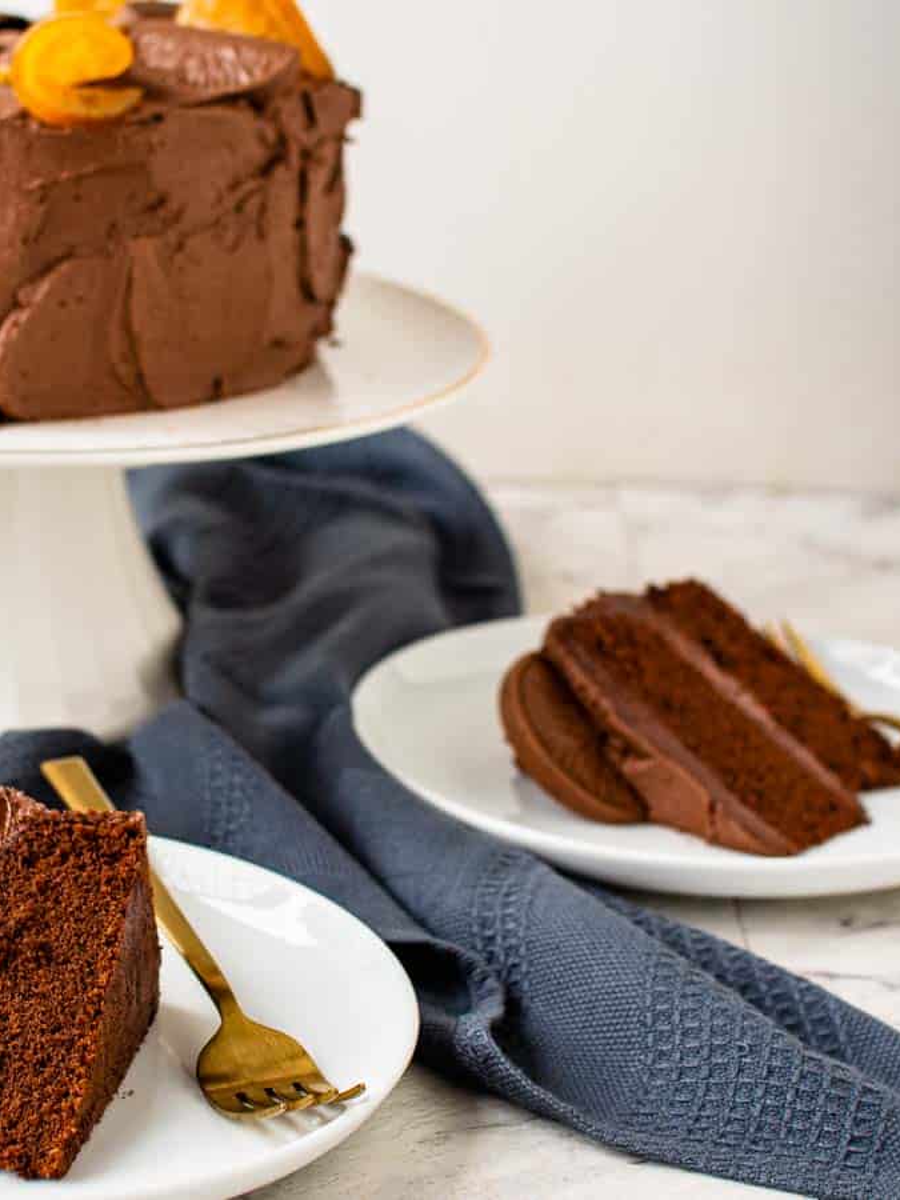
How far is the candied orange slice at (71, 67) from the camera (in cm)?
72.2
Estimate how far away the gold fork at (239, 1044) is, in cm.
55.4
